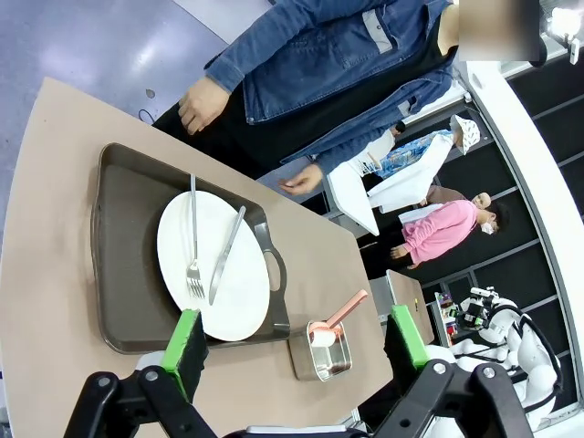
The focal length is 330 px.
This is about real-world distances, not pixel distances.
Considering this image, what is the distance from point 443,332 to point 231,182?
3821 millimetres

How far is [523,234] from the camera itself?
344.3cm

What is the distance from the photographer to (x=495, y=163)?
3792mm

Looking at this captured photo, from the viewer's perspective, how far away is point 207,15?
8.516 ft

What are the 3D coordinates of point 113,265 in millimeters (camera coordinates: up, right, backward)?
(-53, -224, -377)

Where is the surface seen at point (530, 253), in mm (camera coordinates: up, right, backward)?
(-357, 2949, -3339)

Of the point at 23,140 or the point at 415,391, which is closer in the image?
the point at 415,391

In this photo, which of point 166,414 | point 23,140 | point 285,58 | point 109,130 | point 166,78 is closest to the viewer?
point 166,414

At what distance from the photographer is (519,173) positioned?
3400 mm

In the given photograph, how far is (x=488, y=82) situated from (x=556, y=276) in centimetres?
272.8

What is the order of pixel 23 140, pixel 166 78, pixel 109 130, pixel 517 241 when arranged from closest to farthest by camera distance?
pixel 23 140 → pixel 109 130 → pixel 166 78 → pixel 517 241

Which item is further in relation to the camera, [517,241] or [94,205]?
[517,241]

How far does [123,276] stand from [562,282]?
4.157 m

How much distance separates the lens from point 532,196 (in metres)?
3.244

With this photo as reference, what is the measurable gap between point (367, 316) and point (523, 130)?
3.863 metres

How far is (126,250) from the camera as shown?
1.319 ft

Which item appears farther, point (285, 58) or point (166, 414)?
point (285, 58)

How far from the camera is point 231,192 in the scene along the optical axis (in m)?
0.619

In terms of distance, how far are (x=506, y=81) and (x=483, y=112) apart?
0.621 meters

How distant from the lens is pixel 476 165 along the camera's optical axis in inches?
156.04

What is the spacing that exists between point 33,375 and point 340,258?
0.950 m

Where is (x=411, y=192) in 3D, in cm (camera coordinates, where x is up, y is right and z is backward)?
(20.8, 79.8, -211.1)

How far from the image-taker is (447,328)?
3845 millimetres
